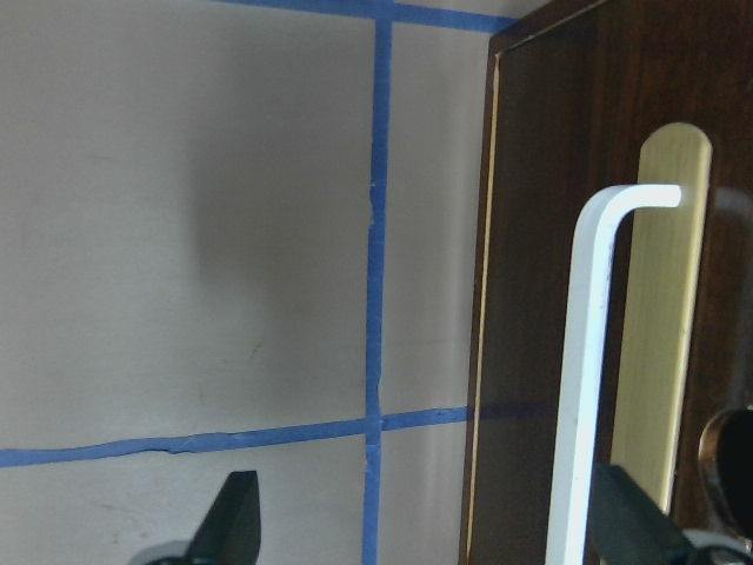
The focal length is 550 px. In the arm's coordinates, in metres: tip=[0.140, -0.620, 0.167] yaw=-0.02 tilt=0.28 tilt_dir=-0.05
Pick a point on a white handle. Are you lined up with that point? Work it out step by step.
White handle: pixel (600, 218)
Going straight down, the gripper lands at: (324, 349)
Offset right in the image: about 0.067 m
Offset up in the image: about 0.075 m
Image right, in the arm's axes = (cos(yaw), sin(yaw)) = (cos(-0.02), sin(-0.02)) = (1.000, -0.020)
Image up, in the arm's axes = (-sin(yaw), cos(yaw)) = (0.020, 1.000)
Move = offset right * image right + offset up * image up = 0.067 * (1.000, -0.020) + 0.075 * (0.020, 1.000) = (0.069, 0.074) m
Target = tip + move = (0.140, -0.620) + (0.069, 0.074) = (0.209, -0.546) m
Distance to move = sqrt(0.069^2 + 0.074^2) = 0.101 m
Lined up (within 0.02 m)? 0.101 >= 0.02, so no
